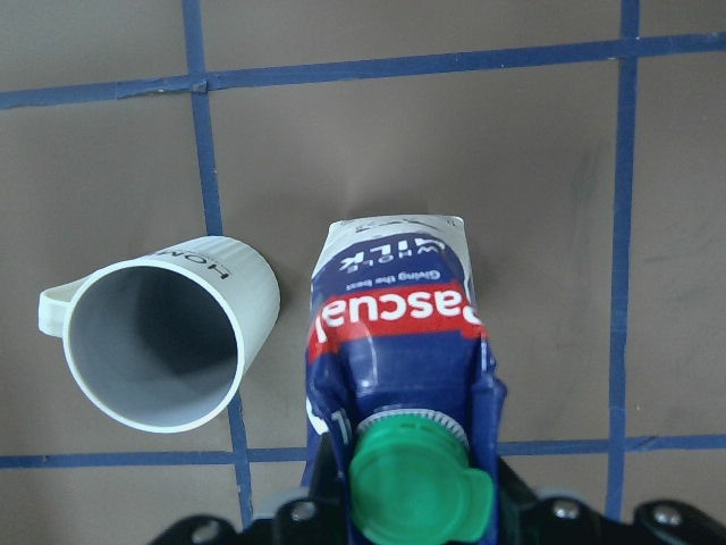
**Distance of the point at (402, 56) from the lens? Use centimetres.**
Roughly 29.6 centimetres from the viewpoint.

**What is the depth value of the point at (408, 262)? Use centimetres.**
Somewhere near 15.9 centimetres.

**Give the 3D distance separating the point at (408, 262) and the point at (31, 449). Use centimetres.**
They're about 34.5 centimetres apart.

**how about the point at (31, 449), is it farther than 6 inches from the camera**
Yes

